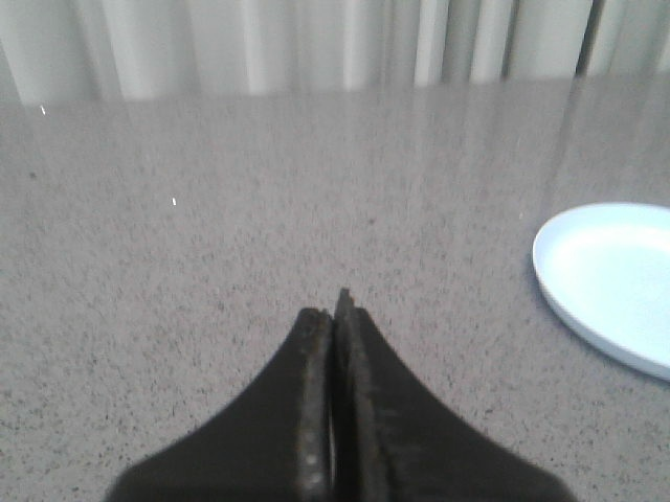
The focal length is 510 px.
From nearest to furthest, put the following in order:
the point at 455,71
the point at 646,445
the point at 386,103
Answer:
1. the point at 646,445
2. the point at 386,103
3. the point at 455,71

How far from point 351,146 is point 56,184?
1.029ft

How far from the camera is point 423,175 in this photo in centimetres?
53.2

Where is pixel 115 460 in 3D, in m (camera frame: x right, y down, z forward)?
(-0.116, 0.123, 0.273)

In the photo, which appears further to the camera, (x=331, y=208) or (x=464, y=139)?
(x=464, y=139)

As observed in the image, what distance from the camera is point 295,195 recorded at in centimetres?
50.2

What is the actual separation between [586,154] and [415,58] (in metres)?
0.289

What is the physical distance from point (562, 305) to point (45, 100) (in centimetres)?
69.6

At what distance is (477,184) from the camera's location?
0.514 m

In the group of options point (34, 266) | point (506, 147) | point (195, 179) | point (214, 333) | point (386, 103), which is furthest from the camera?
point (386, 103)

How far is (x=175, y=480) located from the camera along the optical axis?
56 millimetres

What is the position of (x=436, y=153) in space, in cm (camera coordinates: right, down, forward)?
(11.2, -8.3, 57.3)

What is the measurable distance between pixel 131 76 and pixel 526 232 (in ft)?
1.808

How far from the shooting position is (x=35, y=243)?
0.442 meters

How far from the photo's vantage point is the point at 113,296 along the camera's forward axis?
0.382 meters

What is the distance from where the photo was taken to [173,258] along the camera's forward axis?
1.373 feet

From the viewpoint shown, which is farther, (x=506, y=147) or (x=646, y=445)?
(x=506, y=147)

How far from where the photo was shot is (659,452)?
0.272 metres

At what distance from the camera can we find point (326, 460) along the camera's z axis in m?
0.066

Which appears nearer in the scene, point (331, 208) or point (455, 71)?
point (331, 208)

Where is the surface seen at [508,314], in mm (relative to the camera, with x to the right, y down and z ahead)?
(120, 60, 360)

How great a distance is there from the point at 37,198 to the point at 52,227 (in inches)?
2.54

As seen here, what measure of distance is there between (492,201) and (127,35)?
1.658 ft
